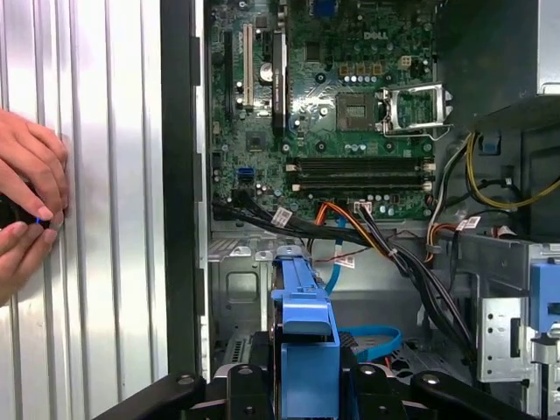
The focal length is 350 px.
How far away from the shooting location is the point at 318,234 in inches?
12.61

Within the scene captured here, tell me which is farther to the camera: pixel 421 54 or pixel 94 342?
pixel 94 342

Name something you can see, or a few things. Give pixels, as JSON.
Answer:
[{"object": "cables", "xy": [394, 254]}]

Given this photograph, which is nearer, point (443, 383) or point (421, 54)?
point (443, 383)

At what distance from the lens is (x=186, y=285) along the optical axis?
226 millimetres

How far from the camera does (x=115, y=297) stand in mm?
404

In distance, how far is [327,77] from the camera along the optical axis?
0.380 metres

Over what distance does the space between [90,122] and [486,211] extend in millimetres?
462

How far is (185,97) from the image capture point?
222 mm

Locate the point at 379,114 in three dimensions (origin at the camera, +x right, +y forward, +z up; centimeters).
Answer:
(11.2, 38.1, 11.0)

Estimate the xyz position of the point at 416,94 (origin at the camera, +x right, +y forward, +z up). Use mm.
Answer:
(154, 381, 131)

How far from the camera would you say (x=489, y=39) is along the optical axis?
11.60 inches

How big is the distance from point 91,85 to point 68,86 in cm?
2.6

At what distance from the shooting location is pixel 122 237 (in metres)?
0.401

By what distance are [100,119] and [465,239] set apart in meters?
0.408

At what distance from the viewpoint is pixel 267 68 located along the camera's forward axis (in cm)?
37.1

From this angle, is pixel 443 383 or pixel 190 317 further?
pixel 190 317

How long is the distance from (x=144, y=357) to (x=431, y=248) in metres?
0.347
